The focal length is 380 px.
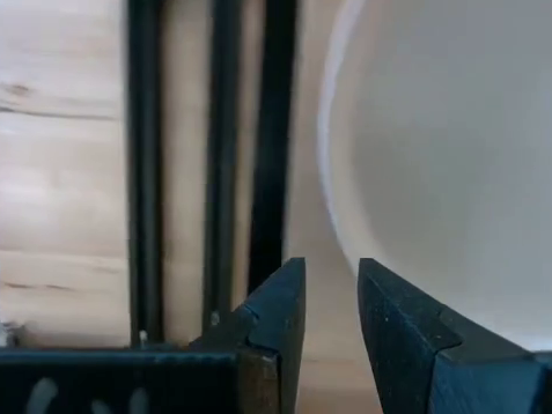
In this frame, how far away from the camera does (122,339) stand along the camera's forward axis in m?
0.315

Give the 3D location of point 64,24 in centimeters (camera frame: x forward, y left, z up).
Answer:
(27.1, 14.7, 12.7)

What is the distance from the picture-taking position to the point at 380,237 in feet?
0.957

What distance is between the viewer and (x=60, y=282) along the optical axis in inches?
12.13

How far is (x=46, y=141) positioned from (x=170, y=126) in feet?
0.304

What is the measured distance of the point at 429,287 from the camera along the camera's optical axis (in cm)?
29.8

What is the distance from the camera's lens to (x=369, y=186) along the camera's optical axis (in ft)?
0.934

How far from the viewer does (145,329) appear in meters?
0.298

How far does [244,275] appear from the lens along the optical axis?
0.991ft

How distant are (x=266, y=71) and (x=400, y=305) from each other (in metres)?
0.233

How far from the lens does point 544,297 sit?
295 millimetres

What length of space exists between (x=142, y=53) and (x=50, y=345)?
24.5 centimetres

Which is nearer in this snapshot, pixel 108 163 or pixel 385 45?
pixel 385 45

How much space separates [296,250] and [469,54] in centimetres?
19.4

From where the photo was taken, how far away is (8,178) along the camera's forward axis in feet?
0.967

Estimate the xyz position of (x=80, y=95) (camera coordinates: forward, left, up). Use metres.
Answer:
(0.280, 0.141, 0.081)

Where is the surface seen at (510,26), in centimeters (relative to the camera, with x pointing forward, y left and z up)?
(25.7, -16.9, 13.1)

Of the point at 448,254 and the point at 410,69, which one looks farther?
the point at 448,254

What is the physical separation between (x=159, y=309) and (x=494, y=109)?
300 mm

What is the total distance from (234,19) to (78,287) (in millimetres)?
238
